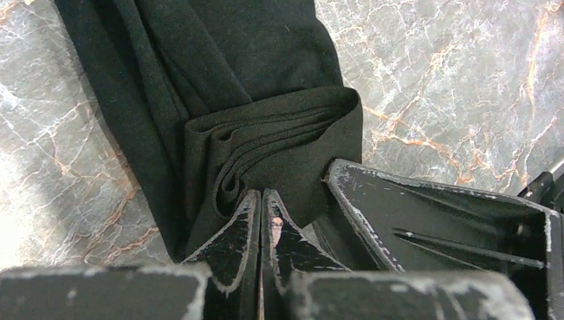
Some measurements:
The surface at [9, 64] lies at roughly 4.8 inches from the camera.
As the crow flies, the surface at [9, 64] to the surface at [431, 90] is 8.5 inches.
The depth of the surface at [483, 164] exceeds that of the surface at [221, 133] by 4.4 inches.
The camera sees the surface at [226, 91] at a depth of 6.1 inches.
The surface at [55, 150] and the surface at [483, 164] sit about 10.1 inches from each other.
